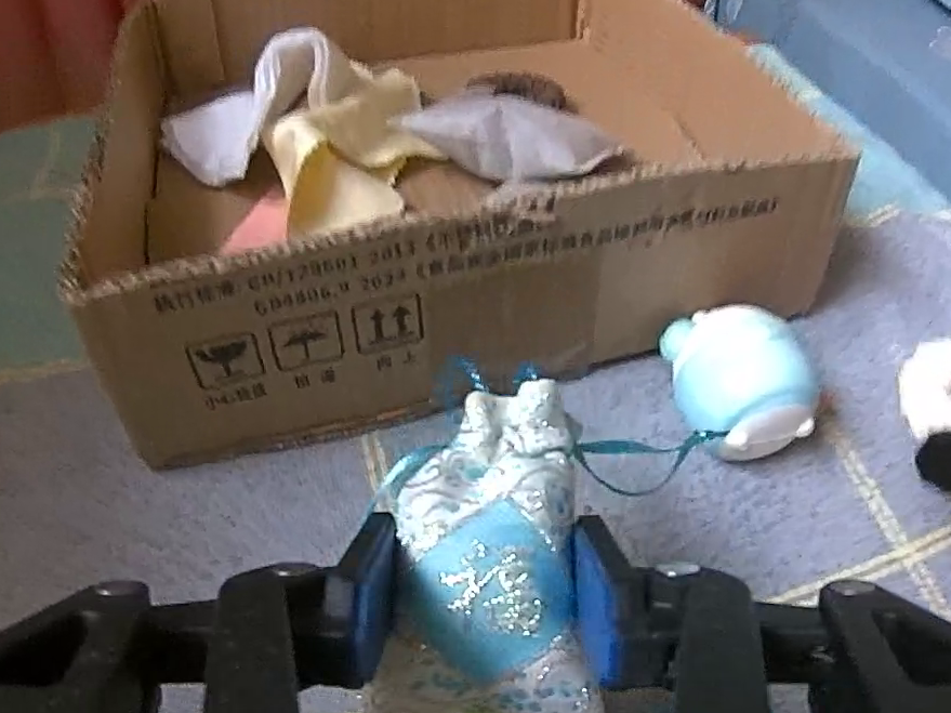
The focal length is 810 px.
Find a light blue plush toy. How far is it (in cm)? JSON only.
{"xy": [741, 391], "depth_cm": 23.3}
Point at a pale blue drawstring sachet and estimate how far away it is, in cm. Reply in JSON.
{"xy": [487, 544], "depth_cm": 12.9}
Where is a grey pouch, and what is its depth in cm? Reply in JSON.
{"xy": [497, 132], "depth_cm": 30.5}
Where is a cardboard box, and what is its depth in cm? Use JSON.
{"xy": [453, 286], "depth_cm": 23.3}
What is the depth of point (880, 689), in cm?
6.8
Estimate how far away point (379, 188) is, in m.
0.310
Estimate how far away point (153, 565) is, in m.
0.224
